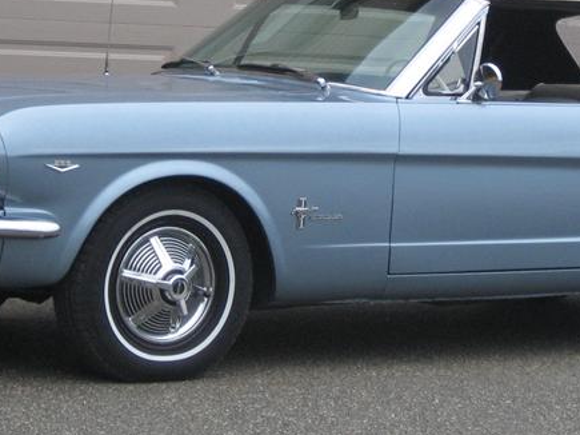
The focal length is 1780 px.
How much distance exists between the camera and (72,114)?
514 cm

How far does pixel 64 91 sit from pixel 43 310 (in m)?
1.74

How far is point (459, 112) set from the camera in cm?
587

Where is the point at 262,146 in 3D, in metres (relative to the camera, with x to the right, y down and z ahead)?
(-0.09, -0.22, 5.43)

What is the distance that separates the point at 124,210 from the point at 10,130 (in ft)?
1.44

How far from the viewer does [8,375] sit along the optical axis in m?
5.42

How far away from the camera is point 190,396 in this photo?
17.1 feet

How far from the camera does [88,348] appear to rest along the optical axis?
5246 mm

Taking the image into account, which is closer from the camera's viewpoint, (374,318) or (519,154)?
(519,154)

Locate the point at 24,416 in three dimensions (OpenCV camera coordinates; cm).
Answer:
(-72, 54, 485)

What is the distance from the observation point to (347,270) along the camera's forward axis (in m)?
5.68

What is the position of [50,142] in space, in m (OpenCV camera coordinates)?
(-0.68, -0.21, 5.07)

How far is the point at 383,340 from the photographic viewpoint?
6522mm

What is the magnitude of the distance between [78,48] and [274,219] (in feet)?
10.9

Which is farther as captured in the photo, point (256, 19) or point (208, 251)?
point (256, 19)

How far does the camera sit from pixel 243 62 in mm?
6264

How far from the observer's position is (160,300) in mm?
5336

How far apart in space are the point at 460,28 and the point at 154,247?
1402mm

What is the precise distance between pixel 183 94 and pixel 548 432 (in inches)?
60.4

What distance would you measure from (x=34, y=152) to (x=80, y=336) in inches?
22.6
